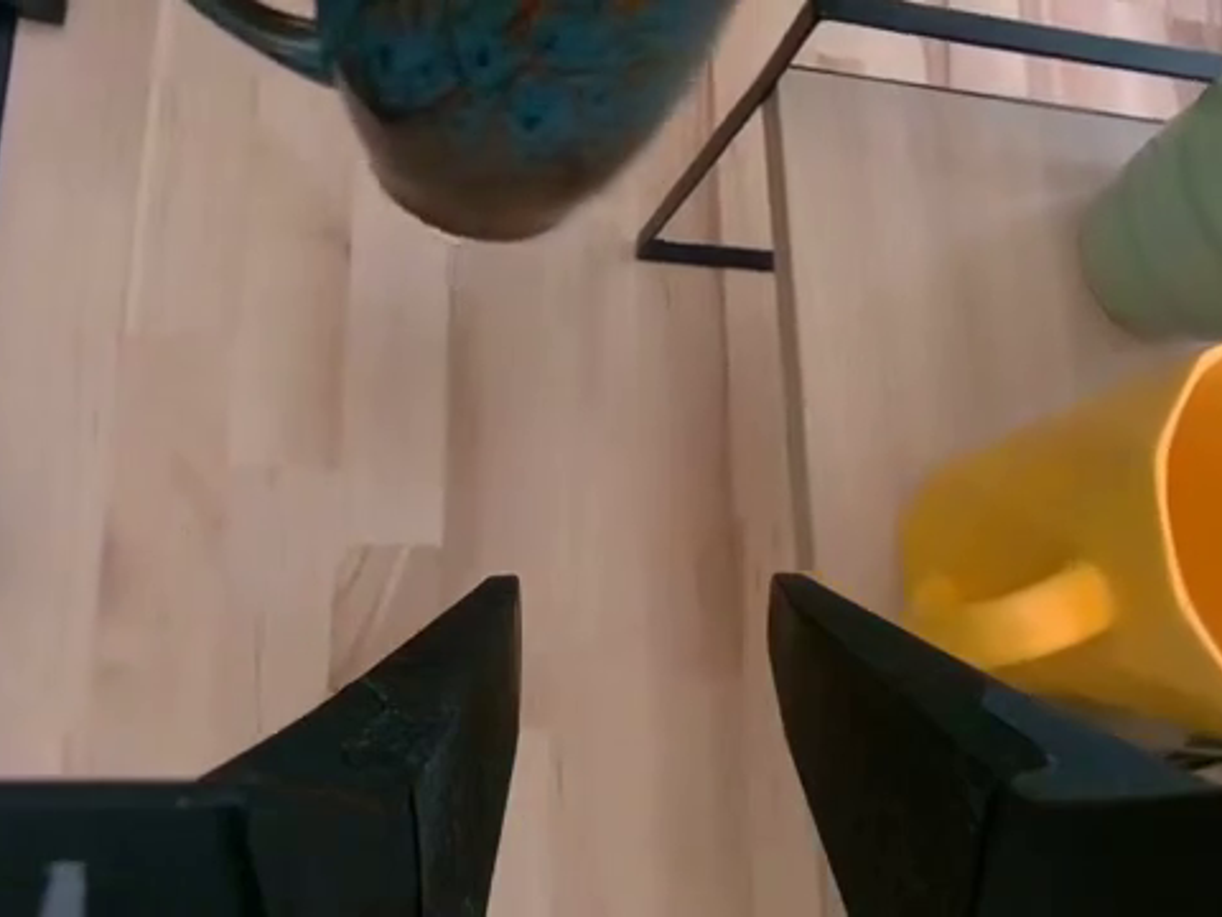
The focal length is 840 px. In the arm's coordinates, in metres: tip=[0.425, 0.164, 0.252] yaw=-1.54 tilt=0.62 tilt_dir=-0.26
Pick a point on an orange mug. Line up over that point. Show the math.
Orange mug: pixel (1157, 551)
Spot straight below the gripper: (478, 638)
Gap right in the image ≈ 0.108 m
Gap up in the image ≈ 0.013 m
Image right, in the arm's axes = (cos(yaw), sin(yaw)) = (cos(-1.54), sin(-1.54)) = (0.031, -1.000)
Image up, in the arm's axes = (-sin(yaw), cos(yaw)) = (1.000, 0.031)
Move = gap right · image right + gap up · image up = 0.108 · (0.031, -1.000) + 0.013 · (1.000, 0.031) = (0.016, -0.108) m
Goal = tip + move = (0.425, 0.164) + (0.016, -0.108) = (0.441, 0.056) m
Distance to move = √(0.016² + (-0.108)²) = 0.109 m
Lined up already (within 0.02 m)? 0.109 ≥ 0.02, so no
